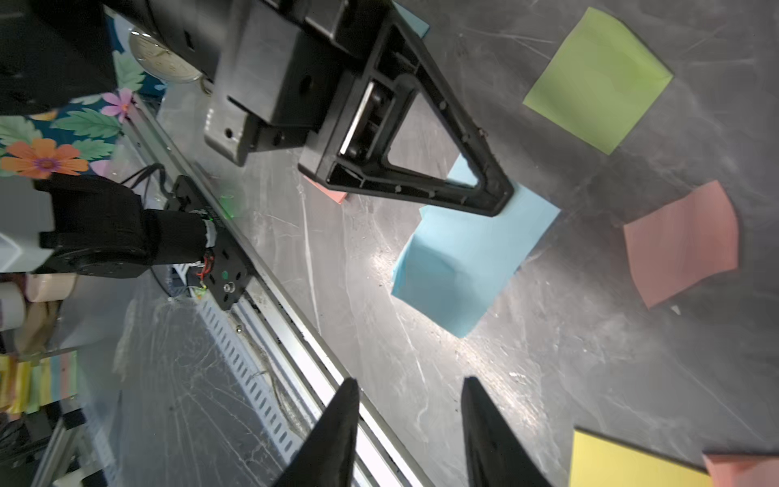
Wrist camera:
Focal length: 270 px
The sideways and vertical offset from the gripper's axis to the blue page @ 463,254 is 0.029m to the right and 0.022m up.
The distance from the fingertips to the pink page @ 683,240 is 0.206m.
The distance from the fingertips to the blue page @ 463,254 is 0.063m.
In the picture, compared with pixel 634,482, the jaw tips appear higher.
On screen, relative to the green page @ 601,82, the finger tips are lower.
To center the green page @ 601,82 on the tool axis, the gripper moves 0.143m to the right and 0.094m up.
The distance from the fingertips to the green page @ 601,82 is 0.236m.
